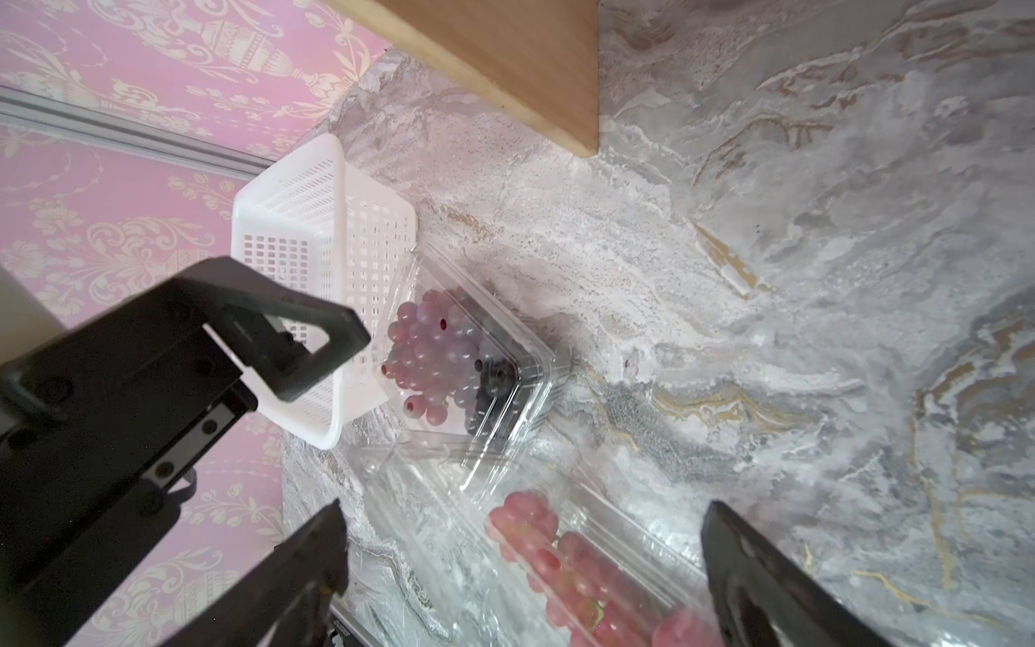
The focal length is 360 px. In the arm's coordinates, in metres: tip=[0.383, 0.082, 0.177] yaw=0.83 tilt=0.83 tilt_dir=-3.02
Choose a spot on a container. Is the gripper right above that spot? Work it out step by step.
Container: at (472, 376)
Where the gripper would land: (692, 415)
Gap right in the picture: about -0.132 m
Gap up in the picture: about 0.017 m
Picture right, in the arm's axes = (cos(yaw), sin(yaw)) = (cos(0.83), sin(0.83)) = (0.675, 0.738)
Picture up, in the arm's axes = (-sin(yaw), cos(yaw)) = (-0.738, 0.675)
Move = gap right * picture right + gap up * picture up = -0.132 * (0.675, 0.738) + 0.017 * (-0.738, 0.675) = (-0.102, -0.086) m
Target = tip + move = (0.383, 0.082) + (-0.102, -0.086) = (0.281, -0.004) m
Distance to move = sqrt((-0.102)^2 + (-0.086)^2) = 0.133 m
Lined up (within 0.02 m)? 0.133 >= 0.02, so no
